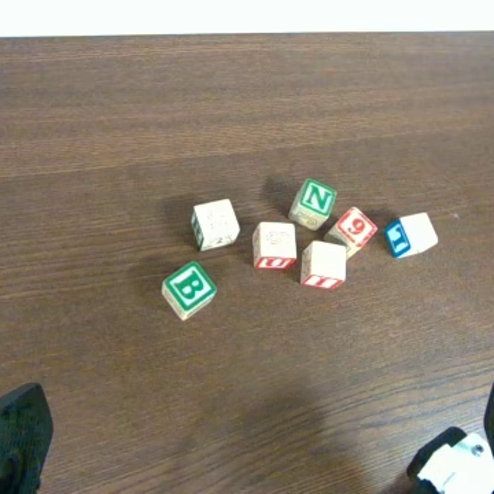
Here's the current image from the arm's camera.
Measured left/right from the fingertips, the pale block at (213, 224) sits 1.8 in left.
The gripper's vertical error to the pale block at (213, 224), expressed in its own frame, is 2.7 in down.
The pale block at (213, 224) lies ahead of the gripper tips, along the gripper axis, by 10.2 in.
